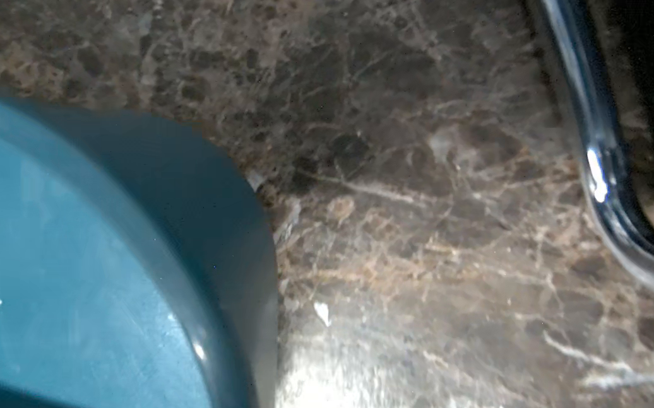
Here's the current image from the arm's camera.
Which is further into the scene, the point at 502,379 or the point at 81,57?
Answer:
point at 502,379
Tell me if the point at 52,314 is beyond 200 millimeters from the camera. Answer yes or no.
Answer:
No.
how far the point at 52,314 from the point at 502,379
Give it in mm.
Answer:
160
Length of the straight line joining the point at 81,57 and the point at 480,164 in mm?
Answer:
137
